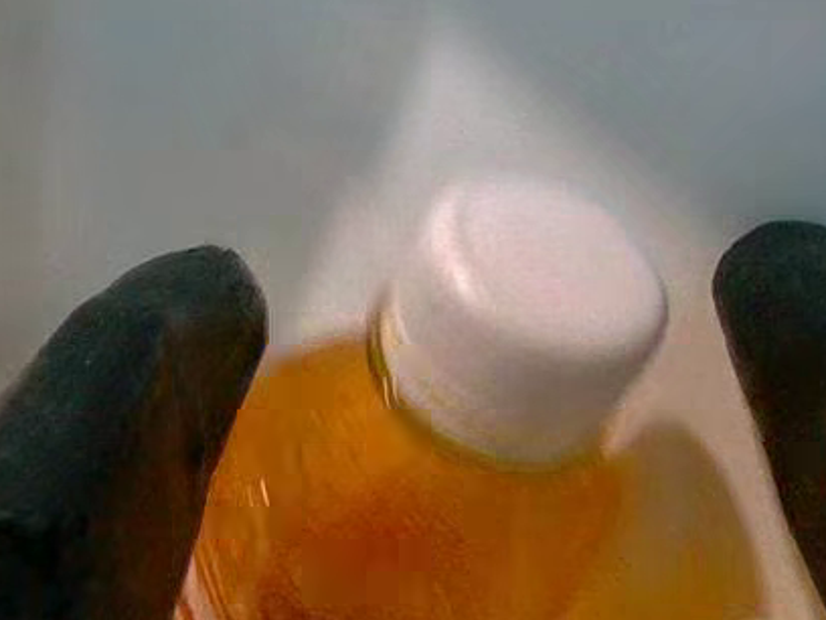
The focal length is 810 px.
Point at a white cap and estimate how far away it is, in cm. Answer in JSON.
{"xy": [523, 317], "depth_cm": 8.1}
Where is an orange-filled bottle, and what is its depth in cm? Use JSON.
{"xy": [391, 610], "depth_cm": 8.6}
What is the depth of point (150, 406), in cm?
6.7
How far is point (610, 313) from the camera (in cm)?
8.5
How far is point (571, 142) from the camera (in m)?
0.111
